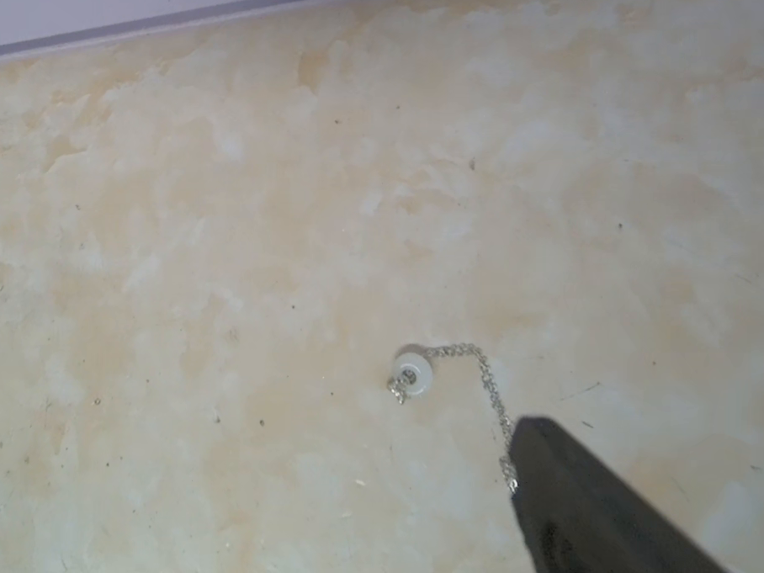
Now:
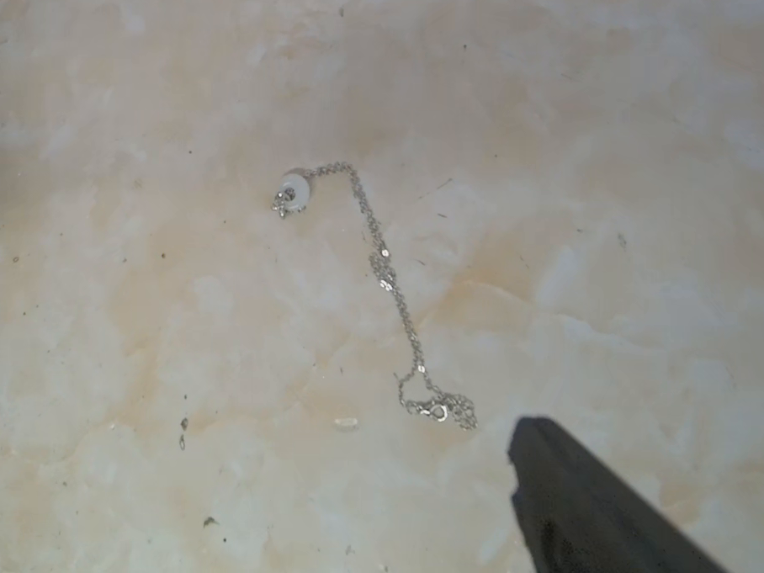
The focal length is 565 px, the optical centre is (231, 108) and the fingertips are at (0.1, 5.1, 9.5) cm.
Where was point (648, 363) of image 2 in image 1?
out of view
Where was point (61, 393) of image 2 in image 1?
[147, 560]
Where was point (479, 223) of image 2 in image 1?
[631, 440]
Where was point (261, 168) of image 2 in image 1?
[374, 338]
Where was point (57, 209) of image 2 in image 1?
[143, 350]
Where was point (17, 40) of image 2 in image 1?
[97, 150]
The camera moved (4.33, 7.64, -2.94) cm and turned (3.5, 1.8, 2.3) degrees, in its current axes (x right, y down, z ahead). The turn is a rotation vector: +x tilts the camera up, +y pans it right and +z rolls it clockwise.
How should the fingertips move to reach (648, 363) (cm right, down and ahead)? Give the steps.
In image 1: out of view, so can't triangulate
Estimated depth ≈ 20.9 cm
Right of the camera ≈ 15.5 cm
Down from the camera ≈ 8.7 cm
From the fingertips = (right, down, depth) - fingertips = (15.5, 8.7, 20.9) - (0.1, 5.1, 9.5) = (15.4, 3.6, 11.4) cm
If I closed now, would that point be between the fingertips? no
